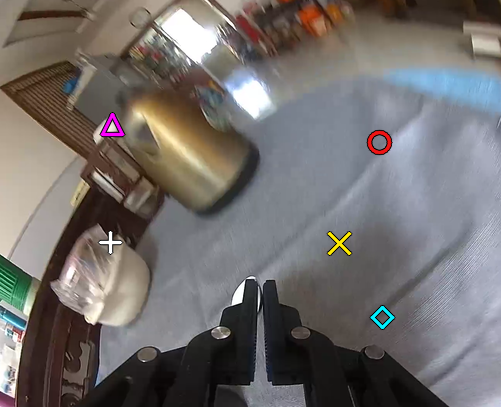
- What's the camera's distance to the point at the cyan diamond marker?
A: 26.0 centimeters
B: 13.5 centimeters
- B: 13.5 centimeters
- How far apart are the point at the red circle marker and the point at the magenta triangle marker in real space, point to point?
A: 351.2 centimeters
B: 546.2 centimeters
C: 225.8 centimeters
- C: 225.8 centimeters
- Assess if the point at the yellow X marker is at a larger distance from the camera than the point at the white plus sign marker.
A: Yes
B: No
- B: No
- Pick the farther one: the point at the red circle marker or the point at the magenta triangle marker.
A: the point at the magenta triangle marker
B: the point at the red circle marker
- A: the point at the magenta triangle marker
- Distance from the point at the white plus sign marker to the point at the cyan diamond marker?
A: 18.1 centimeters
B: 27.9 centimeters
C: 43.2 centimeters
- C: 43.2 centimeters
